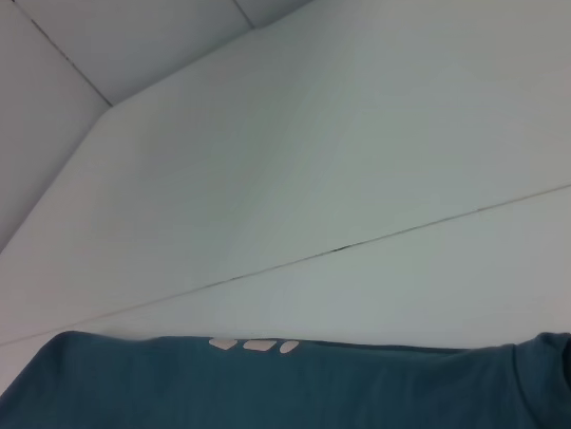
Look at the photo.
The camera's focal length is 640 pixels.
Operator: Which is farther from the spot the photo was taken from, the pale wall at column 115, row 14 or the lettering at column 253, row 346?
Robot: the pale wall
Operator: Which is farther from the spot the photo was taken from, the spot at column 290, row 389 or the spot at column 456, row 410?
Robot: the spot at column 290, row 389
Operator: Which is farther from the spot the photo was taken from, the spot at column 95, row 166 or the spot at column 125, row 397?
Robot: the spot at column 95, row 166
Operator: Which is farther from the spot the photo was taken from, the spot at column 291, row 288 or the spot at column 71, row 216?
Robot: the spot at column 71, row 216
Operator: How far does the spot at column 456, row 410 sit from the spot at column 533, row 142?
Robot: 21.4 centimeters
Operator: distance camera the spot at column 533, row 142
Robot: 45.6 centimeters
